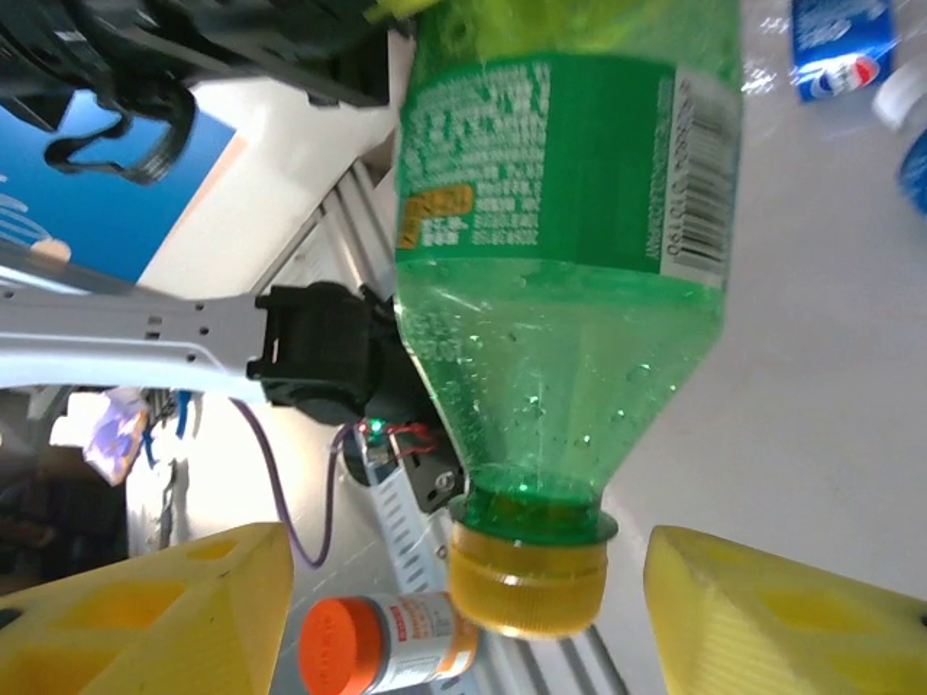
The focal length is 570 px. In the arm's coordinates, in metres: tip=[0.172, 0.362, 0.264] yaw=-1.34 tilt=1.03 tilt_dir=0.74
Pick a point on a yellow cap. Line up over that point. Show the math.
Yellow cap: pixel (527, 582)
Spot straight below the gripper: (480, 551)
Offset right in the picture ≈ 0.007 m
Offset up in the picture ≈ -0.005 m
Picture right, in the arm's axes = (cos(yaw), sin(yaw)) = (cos(-1.34), sin(-1.34)) = (0.229, -0.973)
Picture up, in the arm's axes = (-sin(yaw), cos(yaw)) = (0.973, 0.229)
Move = offset right · picture right + offset up · picture up = 0.007 · (0.229, -0.973) + (-0.005) · (0.973, 0.229) = (-0.003, -0.008) m
Target = tip + move = (0.172, 0.362) + (-0.003, -0.008) = (0.169, 0.354) m
Distance to move = √((-0.003)² + (-0.008)²) = 0.009 m
Lined up before the move (within 0.02 m)? 0.009 < 0.02, so yes
